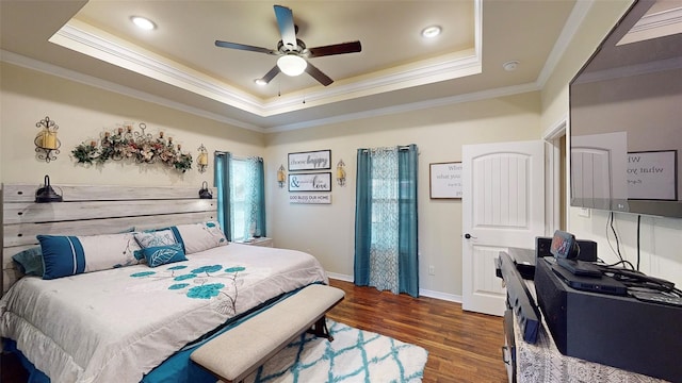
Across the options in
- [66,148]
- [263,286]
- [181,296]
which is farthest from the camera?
[66,148]

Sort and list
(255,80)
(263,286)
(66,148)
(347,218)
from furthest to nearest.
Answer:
(347,218)
(255,80)
(66,148)
(263,286)

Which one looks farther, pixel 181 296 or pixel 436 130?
pixel 436 130

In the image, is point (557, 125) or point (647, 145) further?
point (557, 125)

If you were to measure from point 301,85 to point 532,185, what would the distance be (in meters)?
3.01

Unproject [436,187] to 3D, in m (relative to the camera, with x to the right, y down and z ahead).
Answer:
(1.24, -0.05, 3.34)

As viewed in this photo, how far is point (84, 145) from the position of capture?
2666 millimetres

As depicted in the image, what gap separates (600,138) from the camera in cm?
119

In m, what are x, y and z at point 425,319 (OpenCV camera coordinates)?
(0.92, 1.39, 2.78)

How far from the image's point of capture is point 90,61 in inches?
93.4

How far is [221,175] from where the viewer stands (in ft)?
12.9

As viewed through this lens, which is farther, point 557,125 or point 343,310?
point 343,310

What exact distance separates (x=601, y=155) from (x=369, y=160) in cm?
267

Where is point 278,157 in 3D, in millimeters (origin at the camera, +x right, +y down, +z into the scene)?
(-1119, -602, 4605)

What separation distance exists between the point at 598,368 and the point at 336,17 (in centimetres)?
257

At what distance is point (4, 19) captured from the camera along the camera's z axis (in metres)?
1.80

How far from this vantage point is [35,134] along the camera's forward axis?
237 centimetres

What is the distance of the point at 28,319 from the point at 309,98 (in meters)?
3.35

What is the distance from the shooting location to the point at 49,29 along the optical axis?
1.93m

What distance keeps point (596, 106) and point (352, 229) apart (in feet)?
10.1

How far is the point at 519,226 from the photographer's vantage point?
8.98 feet

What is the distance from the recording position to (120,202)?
2834mm

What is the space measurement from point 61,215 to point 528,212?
4.63 metres
